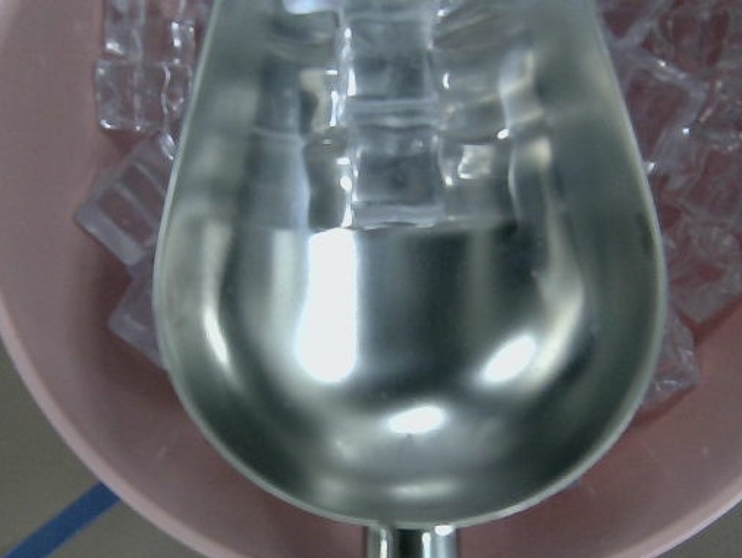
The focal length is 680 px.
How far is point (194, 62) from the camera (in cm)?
18.7
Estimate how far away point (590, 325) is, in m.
0.13
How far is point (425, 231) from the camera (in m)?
0.15
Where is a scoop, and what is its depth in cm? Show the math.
Pixel: (412, 373)
Endpoints: (163, 352), (656, 352)
Apparent size = 656 - 163 = 493 px
Real size ~ 9.5 cm
Distance from the camera = focal length * real size / apparent size = 680 * 9.5 / 493 = 13.1 cm
